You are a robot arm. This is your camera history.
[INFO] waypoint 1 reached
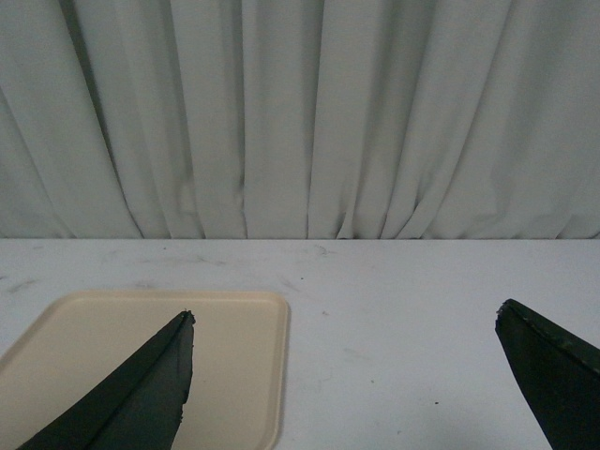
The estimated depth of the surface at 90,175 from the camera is 56 cm.
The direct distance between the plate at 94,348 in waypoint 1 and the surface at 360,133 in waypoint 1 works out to 42 cm.
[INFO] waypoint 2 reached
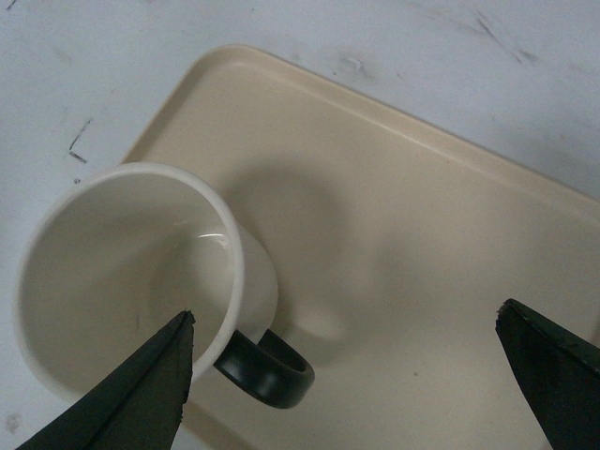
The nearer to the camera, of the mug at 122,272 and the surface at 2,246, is the mug at 122,272.
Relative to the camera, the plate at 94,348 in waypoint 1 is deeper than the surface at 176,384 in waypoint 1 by 35 cm.
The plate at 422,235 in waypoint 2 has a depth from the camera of 22 cm.
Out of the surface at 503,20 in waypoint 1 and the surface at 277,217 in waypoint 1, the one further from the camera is the surface at 277,217 in waypoint 1.
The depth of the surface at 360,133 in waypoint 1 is 50 cm.
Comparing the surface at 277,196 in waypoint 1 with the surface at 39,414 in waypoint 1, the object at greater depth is the surface at 277,196 in waypoint 1.
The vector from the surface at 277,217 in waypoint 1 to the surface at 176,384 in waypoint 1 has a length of 52 cm.
